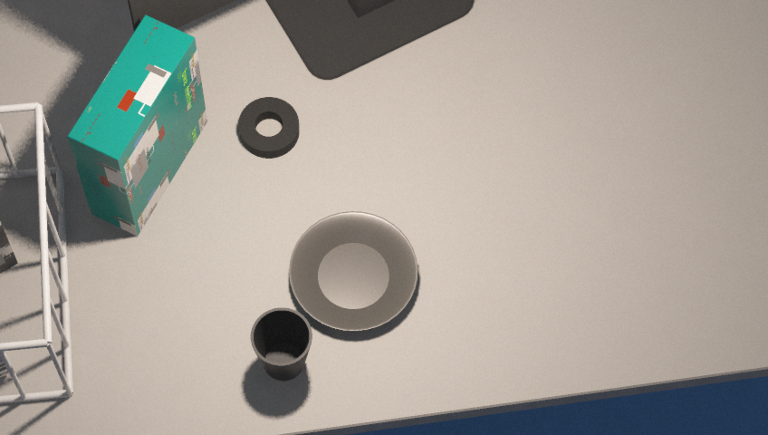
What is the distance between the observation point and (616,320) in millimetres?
2048

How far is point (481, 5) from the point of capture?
220.7cm

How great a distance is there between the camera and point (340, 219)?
207.2 cm

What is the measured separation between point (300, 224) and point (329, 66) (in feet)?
0.65

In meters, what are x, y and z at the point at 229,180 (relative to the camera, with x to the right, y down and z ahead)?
(-0.176, -0.042, 2.108)

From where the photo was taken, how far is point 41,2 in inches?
86.52

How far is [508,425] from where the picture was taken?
285.3 cm

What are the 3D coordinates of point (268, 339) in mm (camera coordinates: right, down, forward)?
(-125, 132, 2004)

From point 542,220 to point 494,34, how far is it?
24.5cm

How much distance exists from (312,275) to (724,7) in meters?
0.60

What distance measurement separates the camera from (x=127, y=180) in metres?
1.96

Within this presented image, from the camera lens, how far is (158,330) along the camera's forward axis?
6.671ft

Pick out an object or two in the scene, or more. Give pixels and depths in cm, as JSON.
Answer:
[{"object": "box", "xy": [139, 125], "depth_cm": 191.4}]

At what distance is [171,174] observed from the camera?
2095 millimetres

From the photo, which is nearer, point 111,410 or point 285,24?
point 111,410

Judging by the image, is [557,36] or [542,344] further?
[557,36]

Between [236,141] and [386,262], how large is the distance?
0.23 metres
